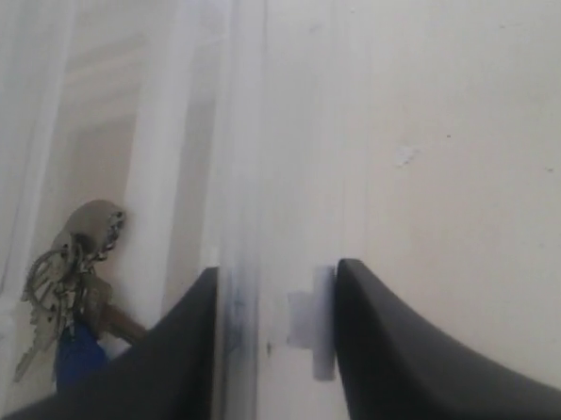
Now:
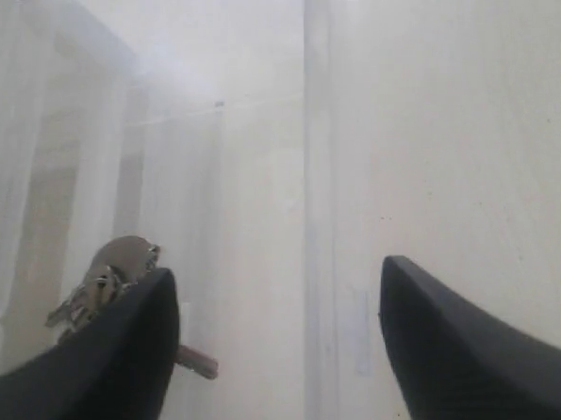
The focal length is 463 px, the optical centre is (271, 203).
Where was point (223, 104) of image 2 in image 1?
[308, 22]
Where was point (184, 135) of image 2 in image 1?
[259, 66]
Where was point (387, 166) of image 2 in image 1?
[551, 88]
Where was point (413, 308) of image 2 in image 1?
on the gripper
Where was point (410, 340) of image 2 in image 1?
on the gripper
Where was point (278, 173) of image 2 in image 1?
[383, 109]
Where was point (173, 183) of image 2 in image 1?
[247, 127]
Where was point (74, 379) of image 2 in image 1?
on the gripper
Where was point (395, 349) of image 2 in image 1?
on the gripper
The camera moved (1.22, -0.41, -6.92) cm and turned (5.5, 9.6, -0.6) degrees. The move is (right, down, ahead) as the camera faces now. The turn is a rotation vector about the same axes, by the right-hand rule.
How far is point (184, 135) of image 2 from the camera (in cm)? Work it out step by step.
Same point in image 1: (259, 66)
Lens distortion: small
With the camera's turn undone = (259, 66) rotated by (-5.5, -9.6, 0.6) degrees = (183, 111)
Disparity in y = 111 - 135 = -24 px
Pixels from centre = 111 - 203 = -92 px
Depth = (focal length * move down - pixels from centre * move ahead) / disparity = (463 * (-0.41) - (-92) * (-6.92)) / (-24) = (-189.83 - 636.64) / (-24) = -826.47 / (-24) = 34.4 cm
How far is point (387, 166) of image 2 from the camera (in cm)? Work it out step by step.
Same point in image 1: (551, 88)
Lens distortion: small
With the camera's turn undone = (551, 88) rotated by (-5.5, -9.6, 0.6) degrees = (451, 144)
Disparity in x = 451 - 387 = 64 px
Pixels from centre = 451 - 271 = 180 px
Depth = (focal length * move right - pixels from centre * move ahead) / disparity = (463 * 1.22 - 180 * (-6.92)) / 64 = (564.86 - (-1245.6)) / 64 = 1810.46 / 64 = 28.3 cm
